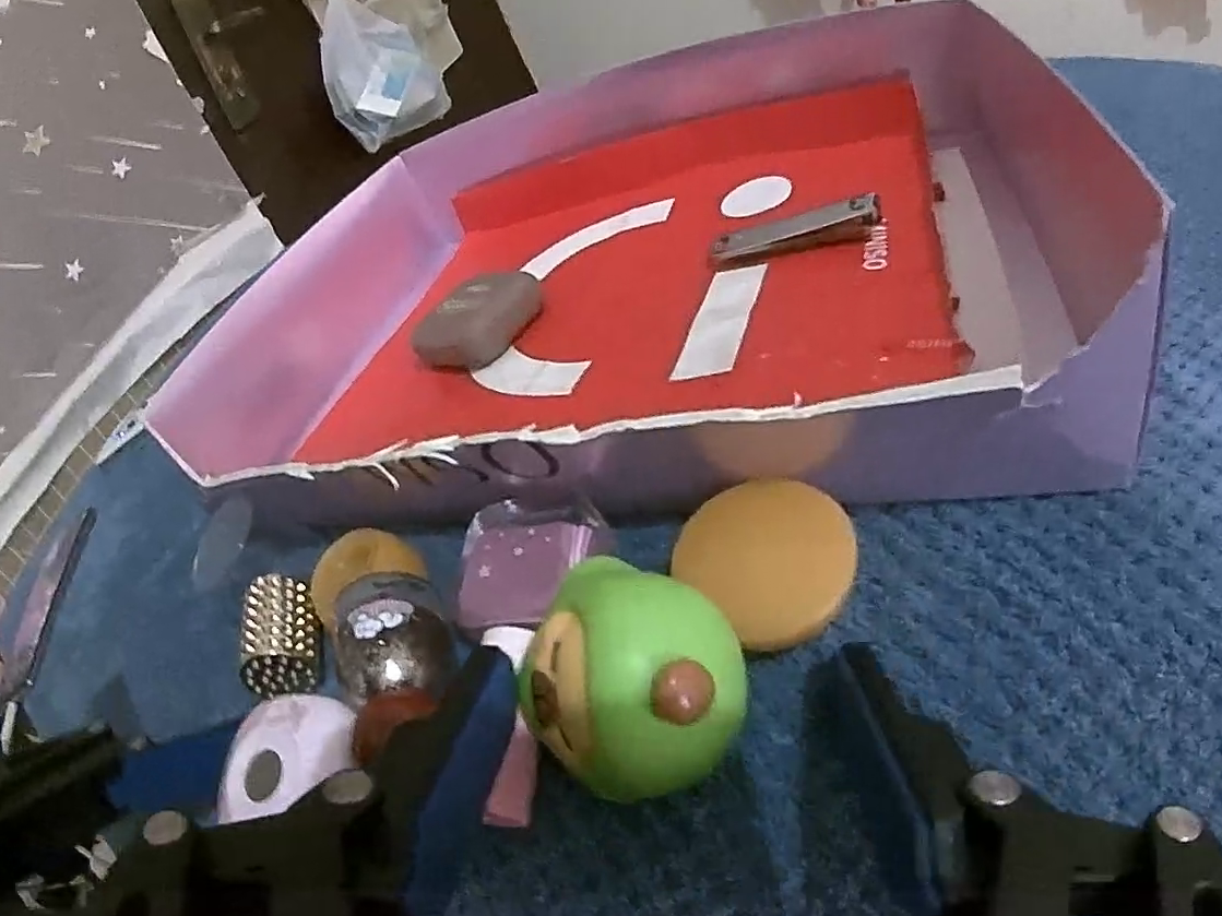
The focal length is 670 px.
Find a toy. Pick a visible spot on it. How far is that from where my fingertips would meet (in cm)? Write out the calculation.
Where the fingertips would meet: at (674, 672), depth: about 12.9 cm
Toy: at (632, 673), depth: about 9.5 cm
Ahead = object depth - fingertip depth = 9.5 - 12.9 = -3.4 cm
Right of the fingertips: about -0.6 cm
Down from the fingertips: about -1.0 cm
Straight-line distance = sqrt(ahead^2 + right^2 + down^2) = sqrt((-3.4)^2 + (-0.6)^2 + (-1.0)^2) = 3.6 cm
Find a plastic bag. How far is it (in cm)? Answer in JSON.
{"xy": [383, 91], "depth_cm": 83.4}
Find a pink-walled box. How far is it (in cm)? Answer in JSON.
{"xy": [972, 347], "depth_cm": 16.6}
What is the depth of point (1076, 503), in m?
0.13
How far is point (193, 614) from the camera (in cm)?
22.1
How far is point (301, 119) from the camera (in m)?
0.81
